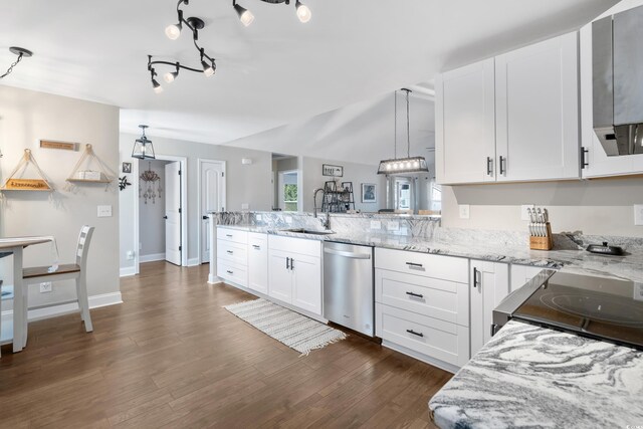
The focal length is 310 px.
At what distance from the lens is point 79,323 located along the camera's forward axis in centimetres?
310

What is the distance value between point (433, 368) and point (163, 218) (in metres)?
6.09

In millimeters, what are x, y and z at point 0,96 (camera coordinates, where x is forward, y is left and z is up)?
(3021, 3133, 1147)

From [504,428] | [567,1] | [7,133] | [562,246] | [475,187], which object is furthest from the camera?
[7,133]

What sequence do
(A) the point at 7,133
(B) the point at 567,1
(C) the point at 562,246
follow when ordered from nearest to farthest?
(B) the point at 567,1, (C) the point at 562,246, (A) the point at 7,133

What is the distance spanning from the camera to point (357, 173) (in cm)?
875

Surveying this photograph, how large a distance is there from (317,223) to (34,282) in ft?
8.85

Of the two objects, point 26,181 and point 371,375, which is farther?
point 26,181

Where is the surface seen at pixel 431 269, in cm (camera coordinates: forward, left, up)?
(216, -77, -38)

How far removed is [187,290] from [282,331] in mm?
1999

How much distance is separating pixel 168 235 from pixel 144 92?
3.60 m

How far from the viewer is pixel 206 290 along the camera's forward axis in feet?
13.8

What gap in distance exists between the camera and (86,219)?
3.50 metres

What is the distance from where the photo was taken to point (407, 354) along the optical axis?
238cm

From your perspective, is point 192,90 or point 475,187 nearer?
point 475,187

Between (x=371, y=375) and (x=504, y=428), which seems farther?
(x=371, y=375)

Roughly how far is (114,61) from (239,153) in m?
3.85

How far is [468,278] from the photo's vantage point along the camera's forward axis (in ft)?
6.53

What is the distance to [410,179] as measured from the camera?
10.3m

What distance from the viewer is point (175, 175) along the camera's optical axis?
5.84 meters

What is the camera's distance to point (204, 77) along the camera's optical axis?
9.68 feet

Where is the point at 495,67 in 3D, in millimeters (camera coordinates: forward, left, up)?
(2203, -1240, 1044)

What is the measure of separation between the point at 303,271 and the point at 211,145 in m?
4.01
